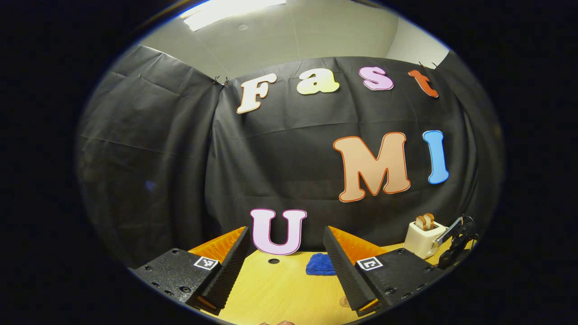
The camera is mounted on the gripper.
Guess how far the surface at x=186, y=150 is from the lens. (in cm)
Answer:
Somewhere near 65.0 cm.
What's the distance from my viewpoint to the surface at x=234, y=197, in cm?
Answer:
72.9 cm, roughly.
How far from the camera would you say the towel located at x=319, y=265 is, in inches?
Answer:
It's 16.5 in away.
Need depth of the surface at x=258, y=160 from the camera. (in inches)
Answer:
Approximately 29.2 in.
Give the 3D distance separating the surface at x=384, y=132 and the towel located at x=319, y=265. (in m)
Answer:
Estimated: 0.709 m.
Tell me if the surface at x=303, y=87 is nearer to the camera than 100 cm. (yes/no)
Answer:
Yes
